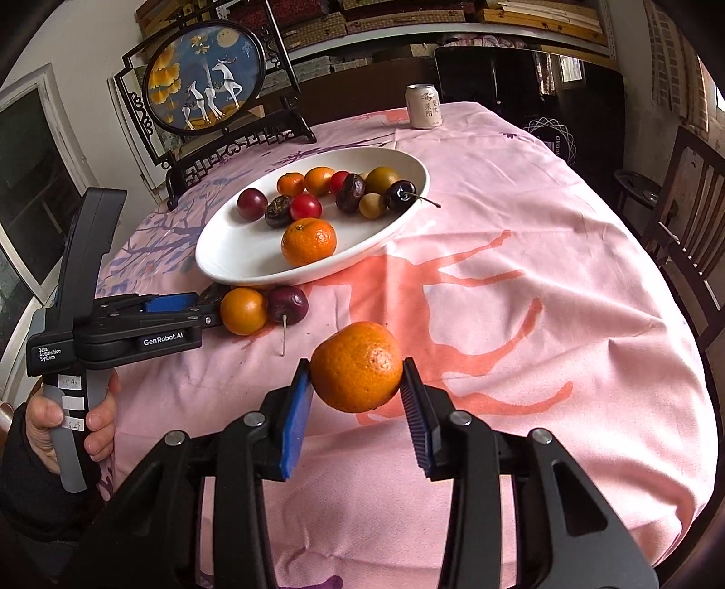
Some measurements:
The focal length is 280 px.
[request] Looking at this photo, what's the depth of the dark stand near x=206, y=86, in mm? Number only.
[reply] 439
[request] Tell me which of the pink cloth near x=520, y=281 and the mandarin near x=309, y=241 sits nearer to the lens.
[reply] pink cloth
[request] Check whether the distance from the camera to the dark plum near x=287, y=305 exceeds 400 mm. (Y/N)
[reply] N
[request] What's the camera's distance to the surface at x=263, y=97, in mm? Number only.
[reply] 1076
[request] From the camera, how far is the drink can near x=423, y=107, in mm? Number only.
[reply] 429
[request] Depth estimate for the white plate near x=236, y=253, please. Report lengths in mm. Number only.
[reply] 279
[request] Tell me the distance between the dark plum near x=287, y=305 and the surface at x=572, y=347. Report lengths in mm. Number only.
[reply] 191
